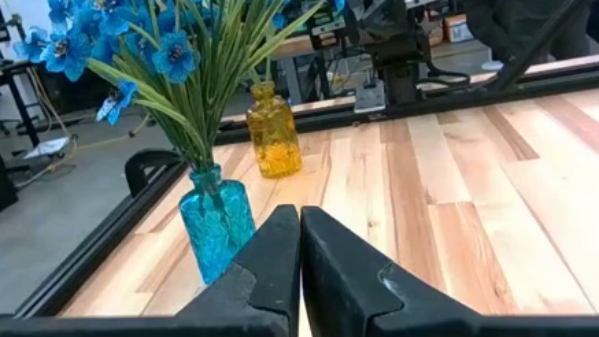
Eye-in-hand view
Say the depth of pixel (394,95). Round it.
75 centimetres
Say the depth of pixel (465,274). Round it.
37 centimetres
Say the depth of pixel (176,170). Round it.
70 centimetres
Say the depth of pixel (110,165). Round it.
381 centimetres
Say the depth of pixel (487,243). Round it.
40 centimetres
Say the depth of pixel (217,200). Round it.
39 centimetres
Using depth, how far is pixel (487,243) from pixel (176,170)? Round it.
47 centimetres
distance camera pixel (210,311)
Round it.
6 centimetres
